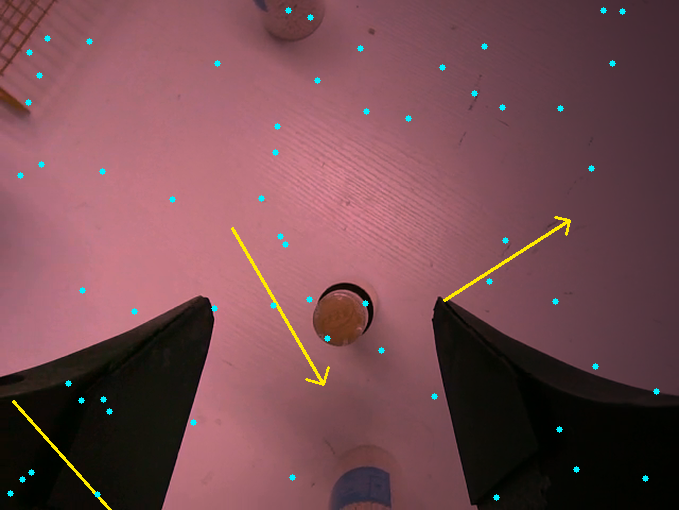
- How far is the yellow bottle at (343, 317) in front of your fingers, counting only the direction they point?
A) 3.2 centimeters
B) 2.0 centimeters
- A
